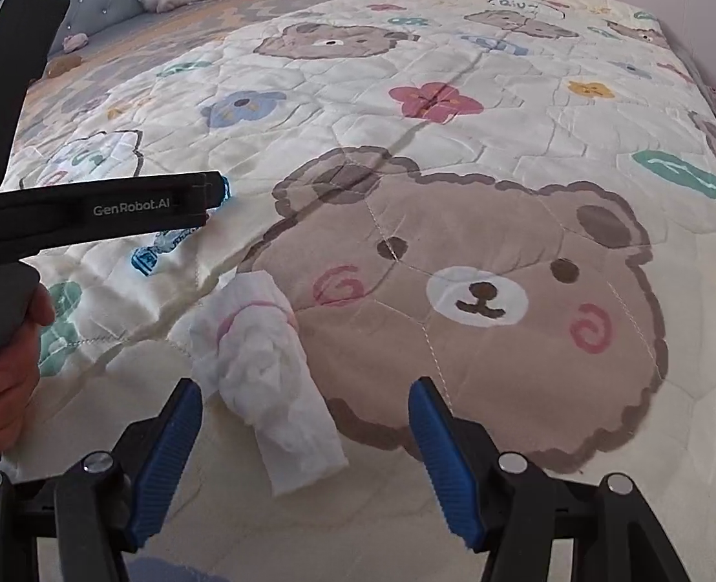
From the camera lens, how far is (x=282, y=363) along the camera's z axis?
124mm

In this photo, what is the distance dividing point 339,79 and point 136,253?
0.286 metres

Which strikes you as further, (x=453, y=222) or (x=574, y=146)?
(x=574, y=146)

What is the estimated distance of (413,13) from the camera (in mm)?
648

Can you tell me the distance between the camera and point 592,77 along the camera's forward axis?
39.1cm

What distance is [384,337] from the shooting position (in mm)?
164

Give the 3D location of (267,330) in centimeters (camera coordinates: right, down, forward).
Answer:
(-3.0, 1.3, 13.0)

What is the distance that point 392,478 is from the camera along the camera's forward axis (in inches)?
4.97

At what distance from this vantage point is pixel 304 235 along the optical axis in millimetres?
207

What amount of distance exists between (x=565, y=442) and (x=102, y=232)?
0.182 m

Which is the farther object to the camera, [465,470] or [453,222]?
[453,222]

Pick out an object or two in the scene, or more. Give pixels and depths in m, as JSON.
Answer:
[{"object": "crumpled white tissue", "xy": [269, 379], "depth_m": 0.120}]

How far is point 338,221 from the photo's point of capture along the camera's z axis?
21.3cm

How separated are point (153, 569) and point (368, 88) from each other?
393 millimetres

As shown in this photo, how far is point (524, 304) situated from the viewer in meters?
0.170

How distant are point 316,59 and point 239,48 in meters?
0.181

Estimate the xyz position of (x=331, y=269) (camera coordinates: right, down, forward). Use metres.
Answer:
(-0.013, -0.010, 0.191)

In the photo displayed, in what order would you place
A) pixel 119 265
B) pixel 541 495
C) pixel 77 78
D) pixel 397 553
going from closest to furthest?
1. pixel 541 495
2. pixel 397 553
3. pixel 119 265
4. pixel 77 78
